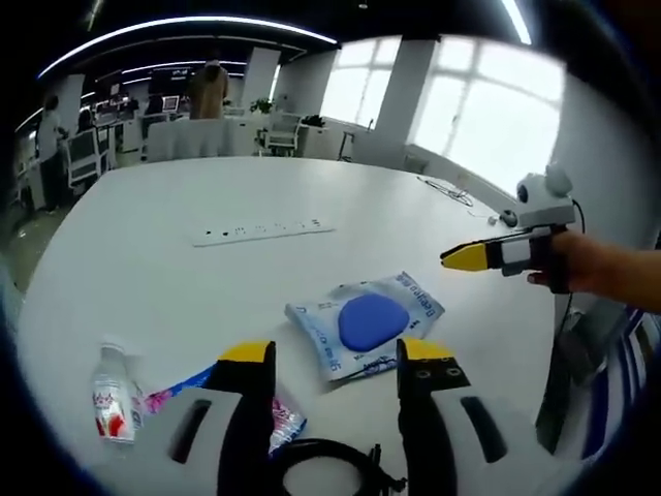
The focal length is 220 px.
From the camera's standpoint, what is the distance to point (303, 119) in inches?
115.38

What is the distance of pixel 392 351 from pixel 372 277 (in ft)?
0.483

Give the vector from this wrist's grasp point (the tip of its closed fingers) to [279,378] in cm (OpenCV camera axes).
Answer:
(-5.8, 8.8, 6.8)

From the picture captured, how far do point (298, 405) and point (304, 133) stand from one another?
334.9 centimetres

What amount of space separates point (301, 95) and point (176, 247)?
556.2 centimetres

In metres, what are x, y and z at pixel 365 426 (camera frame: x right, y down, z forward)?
(0.029, 0.184, 0.165)

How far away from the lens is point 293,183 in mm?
655

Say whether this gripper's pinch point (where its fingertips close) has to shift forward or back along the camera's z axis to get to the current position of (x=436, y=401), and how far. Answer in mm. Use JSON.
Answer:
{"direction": "back", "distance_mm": 63}

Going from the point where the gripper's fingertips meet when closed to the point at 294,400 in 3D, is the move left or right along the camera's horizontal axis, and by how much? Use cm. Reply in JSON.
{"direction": "left", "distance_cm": 4.0}

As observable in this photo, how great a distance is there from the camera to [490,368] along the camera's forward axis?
9.58 inches

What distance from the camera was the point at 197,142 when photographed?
2.442 feet

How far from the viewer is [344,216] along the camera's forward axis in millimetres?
544

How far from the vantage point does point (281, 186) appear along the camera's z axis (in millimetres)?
612

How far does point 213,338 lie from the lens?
8.05 inches

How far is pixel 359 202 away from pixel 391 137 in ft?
8.261

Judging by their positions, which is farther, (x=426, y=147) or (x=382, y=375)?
(x=426, y=147)

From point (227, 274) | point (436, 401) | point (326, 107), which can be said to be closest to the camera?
point (436, 401)

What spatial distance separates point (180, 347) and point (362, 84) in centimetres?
403.1

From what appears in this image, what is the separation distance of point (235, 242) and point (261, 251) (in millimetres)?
53

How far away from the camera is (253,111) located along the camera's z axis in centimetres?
269.4

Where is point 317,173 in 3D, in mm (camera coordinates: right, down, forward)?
(-74, -282, 807)

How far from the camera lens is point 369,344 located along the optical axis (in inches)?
9.63

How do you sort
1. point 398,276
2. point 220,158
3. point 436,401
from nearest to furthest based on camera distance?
point 436,401 < point 398,276 < point 220,158

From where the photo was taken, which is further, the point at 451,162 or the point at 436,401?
the point at 451,162

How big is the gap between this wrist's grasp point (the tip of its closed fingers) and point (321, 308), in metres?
0.150

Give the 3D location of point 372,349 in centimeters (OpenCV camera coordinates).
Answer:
(4.3, 12.6, 24.3)

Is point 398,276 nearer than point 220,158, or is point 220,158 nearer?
point 398,276
